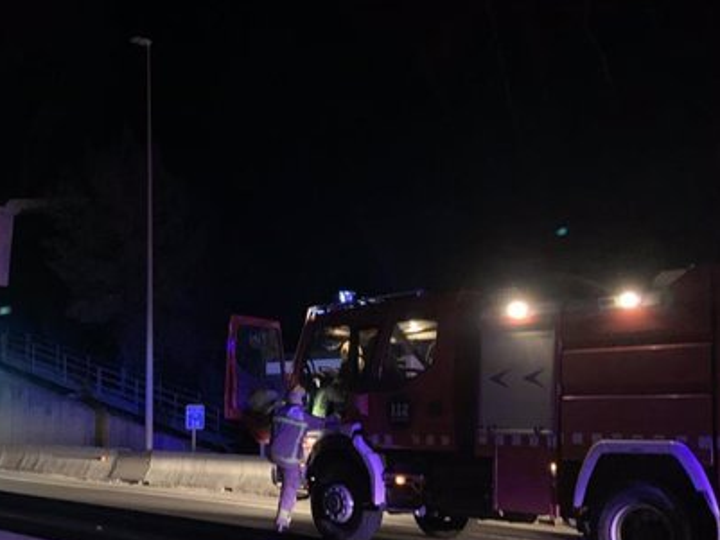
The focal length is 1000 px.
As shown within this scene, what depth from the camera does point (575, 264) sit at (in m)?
29.3

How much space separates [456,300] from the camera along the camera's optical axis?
10.9m

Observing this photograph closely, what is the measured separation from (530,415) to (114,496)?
32.8ft

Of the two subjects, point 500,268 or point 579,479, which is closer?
point 579,479

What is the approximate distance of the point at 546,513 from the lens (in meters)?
9.66

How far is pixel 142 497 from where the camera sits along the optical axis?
1733 centimetres

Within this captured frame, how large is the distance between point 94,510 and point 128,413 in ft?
96.6

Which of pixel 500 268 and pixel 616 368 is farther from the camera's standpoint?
pixel 500 268

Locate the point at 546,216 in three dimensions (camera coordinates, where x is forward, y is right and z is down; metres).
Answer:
(31.68, 5.74, -1.64)

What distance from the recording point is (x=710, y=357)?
8722 mm

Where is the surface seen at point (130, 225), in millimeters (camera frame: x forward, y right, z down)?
(35834, -8348, -1638)

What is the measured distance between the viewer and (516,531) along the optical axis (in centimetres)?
1325

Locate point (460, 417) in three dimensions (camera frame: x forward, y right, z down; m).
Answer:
(10.61, 1.05, 1.56)

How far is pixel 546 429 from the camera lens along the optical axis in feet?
31.9

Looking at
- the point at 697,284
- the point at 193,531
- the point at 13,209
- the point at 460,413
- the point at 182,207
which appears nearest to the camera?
the point at 193,531

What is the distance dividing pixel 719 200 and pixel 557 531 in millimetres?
14562

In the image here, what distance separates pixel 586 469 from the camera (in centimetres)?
922

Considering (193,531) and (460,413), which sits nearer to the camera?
(193,531)

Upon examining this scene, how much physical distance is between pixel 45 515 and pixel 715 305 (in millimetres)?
5763

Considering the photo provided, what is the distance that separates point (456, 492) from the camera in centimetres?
1057

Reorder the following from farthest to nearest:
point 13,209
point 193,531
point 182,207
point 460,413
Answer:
point 182,207
point 13,209
point 460,413
point 193,531

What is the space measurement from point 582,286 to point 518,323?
730 mm

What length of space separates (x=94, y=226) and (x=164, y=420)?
24.7 feet
